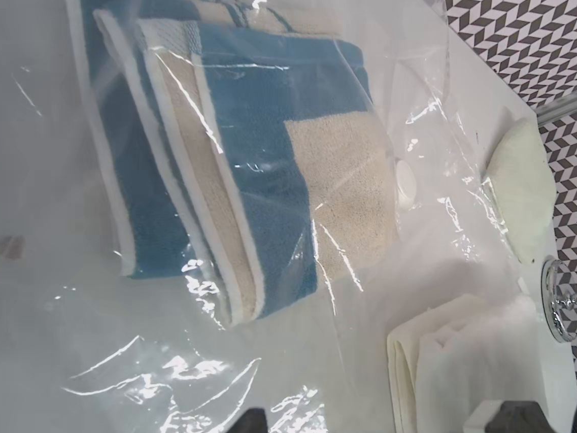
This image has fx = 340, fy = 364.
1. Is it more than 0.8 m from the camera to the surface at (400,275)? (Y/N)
N.
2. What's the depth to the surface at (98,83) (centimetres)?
Somewhere near 21.7 cm.
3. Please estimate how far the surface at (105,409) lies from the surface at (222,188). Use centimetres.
approx 12.1 cm
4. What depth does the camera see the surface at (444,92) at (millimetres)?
Somewhere near 477 mm.
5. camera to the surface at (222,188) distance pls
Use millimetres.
That's 206 mm.
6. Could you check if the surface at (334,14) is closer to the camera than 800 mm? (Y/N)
Y.
